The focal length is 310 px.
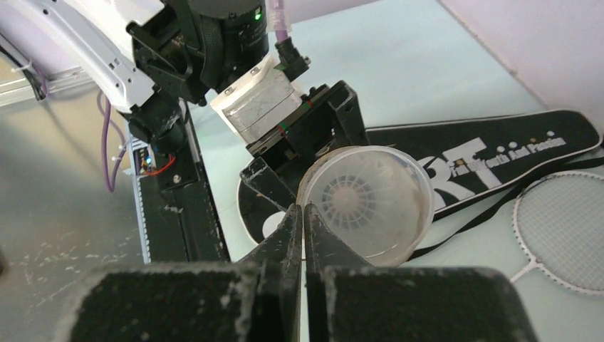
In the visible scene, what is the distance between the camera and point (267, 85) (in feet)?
0.562

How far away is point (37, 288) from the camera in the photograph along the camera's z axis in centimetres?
48.8

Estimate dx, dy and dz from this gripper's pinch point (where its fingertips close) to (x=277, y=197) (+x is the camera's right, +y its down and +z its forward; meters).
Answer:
(-0.021, 0.002, 0.094)

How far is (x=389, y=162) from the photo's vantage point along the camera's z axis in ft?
0.519

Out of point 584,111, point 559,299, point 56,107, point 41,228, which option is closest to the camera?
point 559,299

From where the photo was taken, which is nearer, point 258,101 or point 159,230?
point 258,101

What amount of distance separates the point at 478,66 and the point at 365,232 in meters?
0.713

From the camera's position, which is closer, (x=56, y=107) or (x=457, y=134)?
(x=457, y=134)

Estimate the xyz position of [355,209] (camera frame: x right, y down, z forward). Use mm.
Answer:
(27, 20, 163)

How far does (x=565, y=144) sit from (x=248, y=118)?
65.3cm

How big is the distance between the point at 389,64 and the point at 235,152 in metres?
0.410

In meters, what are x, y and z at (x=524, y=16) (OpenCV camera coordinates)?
(0.466, -0.330, 0.643)

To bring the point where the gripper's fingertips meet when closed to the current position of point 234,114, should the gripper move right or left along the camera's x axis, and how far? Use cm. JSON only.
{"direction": "left", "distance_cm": 3.8}

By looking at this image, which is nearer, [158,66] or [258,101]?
[258,101]

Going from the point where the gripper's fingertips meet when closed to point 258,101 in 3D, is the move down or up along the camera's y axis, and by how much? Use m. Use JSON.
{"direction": "up", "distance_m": 0.057}

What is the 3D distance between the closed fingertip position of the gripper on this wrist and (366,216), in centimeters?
3.6

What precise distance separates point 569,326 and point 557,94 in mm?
456

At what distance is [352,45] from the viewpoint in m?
0.747

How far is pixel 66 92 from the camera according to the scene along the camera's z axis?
69.4cm

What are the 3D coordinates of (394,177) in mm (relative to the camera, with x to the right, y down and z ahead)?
(47, 3, 160)

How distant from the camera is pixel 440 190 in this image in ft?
1.783

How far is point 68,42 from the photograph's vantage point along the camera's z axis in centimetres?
38.9

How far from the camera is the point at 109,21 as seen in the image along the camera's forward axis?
0.939ft

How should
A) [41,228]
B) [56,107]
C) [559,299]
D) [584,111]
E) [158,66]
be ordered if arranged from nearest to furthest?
[158,66]
[559,299]
[41,228]
[584,111]
[56,107]

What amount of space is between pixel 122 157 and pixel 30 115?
0.264m

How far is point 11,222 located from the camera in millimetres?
543

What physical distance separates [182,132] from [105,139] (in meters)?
0.167
